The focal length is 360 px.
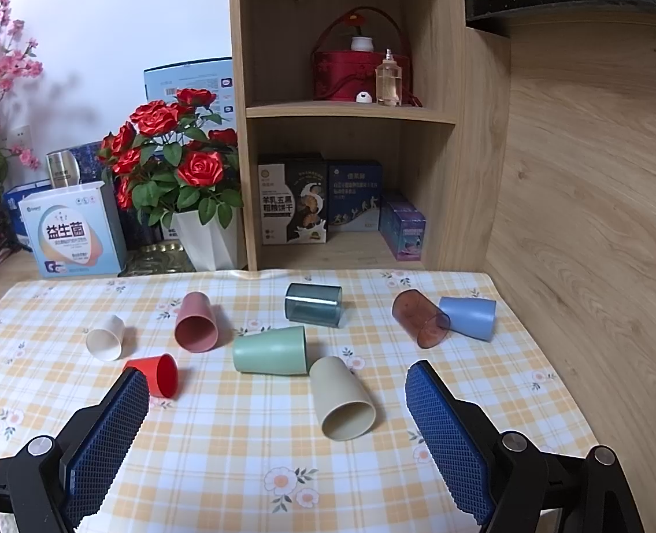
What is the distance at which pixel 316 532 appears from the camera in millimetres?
303

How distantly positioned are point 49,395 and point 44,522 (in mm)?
551

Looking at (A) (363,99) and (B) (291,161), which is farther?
(B) (291,161)

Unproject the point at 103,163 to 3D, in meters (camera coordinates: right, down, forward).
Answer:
(-0.565, -0.274, 0.758)

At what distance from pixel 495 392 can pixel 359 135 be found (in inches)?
29.57

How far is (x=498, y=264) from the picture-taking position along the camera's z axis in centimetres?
74.0

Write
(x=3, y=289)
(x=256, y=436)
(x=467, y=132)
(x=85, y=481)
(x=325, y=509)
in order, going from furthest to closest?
(x=3, y=289) > (x=467, y=132) > (x=256, y=436) > (x=325, y=509) > (x=85, y=481)

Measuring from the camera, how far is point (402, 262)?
2.908ft

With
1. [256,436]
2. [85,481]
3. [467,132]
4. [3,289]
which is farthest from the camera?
[3,289]

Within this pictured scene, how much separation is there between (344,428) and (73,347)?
1.603 feet

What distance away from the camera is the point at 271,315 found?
63.6 centimetres

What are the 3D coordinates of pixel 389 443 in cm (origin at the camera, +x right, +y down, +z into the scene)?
(8.5, 22.3, 41.3)

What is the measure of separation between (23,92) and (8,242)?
0.529 m

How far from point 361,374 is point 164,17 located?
3.281 feet

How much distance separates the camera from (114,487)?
310mm

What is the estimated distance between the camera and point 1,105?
73.0 cm

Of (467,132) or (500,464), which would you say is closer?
(500,464)

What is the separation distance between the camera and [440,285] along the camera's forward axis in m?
0.750

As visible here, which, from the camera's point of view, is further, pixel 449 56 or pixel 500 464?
pixel 449 56

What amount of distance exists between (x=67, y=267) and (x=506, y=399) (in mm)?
1021

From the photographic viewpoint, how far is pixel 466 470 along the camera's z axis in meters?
0.073

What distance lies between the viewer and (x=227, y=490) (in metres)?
0.339

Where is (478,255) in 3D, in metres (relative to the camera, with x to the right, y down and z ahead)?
(0.356, -0.028, 0.788)
